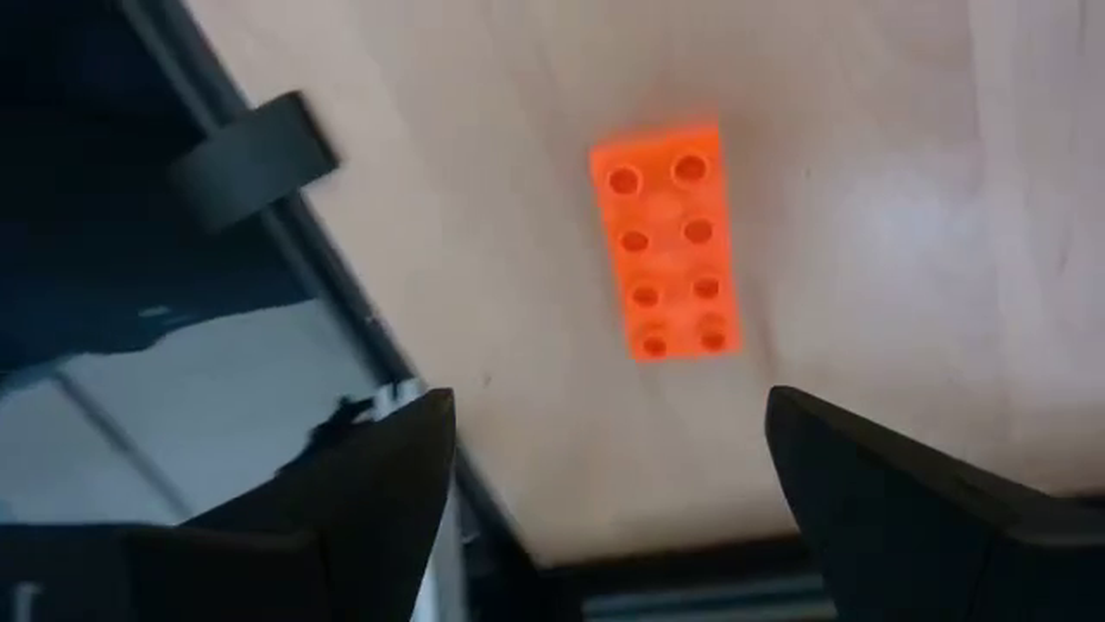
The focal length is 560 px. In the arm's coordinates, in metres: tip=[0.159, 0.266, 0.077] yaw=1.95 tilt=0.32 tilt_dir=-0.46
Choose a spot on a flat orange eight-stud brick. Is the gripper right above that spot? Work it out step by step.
Flat orange eight-stud brick: at (667, 241)
Going straight down, the gripper lands at: (641, 279)
Gap right in the image ≈ 0.006 m
Gap up in the image ≈ 0.012 m
Image right, in the arm's axes = (cos(yaw), sin(yaw)) = (cos(1.95), sin(1.95)) = (-0.370, 0.929)
Image up, in the arm's axes = (-sin(yaw), cos(yaw)) = (-0.929, -0.370)
Move = gap right × image right + gap up × image up = 0.006 × (-0.370, 0.929) + 0.012 × (-0.929, -0.370) = (-0.013, 0.001) m
Target = tip + move = (0.159, 0.266) + (-0.013, 0.001) = (0.146, 0.267) m
Distance to move = √((-0.013)² + 0.001²) = 0.013 m
Lined up (within 0.02 m)? 0.013 < 0.02, so yes
